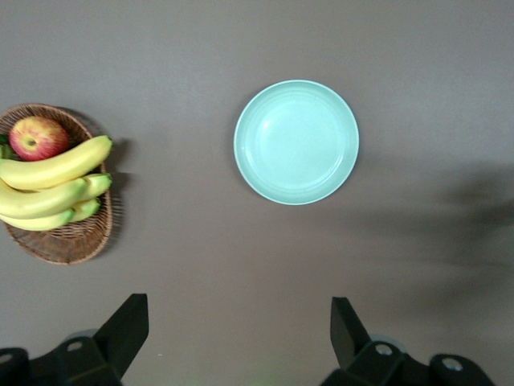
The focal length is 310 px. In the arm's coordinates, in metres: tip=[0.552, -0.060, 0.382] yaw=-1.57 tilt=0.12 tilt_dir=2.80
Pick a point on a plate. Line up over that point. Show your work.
Plate: at (297, 134)
Spot straight below the gripper: (261, 191)
Gap right in the image: about 0.061 m
Gap up in the image: about 0.090 m
Image right, in the arm's axes = (cos(yaw), sin(yaw)) = (cos(-1.57), sin(-1.57)) = (0.001, -1.000)
Image up, in the arm's axes = (-sin(yaw), cos(yaw)) = (1.000, 0.001)
Move = gap right * image right + gap up * image up = 0.061 * (0.001, -1.000) + 0.090 * (1.000, 0.001) = (0.090, -0.061) m
Goal = tip + move = (0.552, -0.060) + (0.090, -0.061) = (0.642, -0.121) m
Length of the move = sqrt(0.090^2 + (-0.061)^2) = 0.109 m
Already lined up (within 0.02 m)? 0.109 >= 0.02, so no
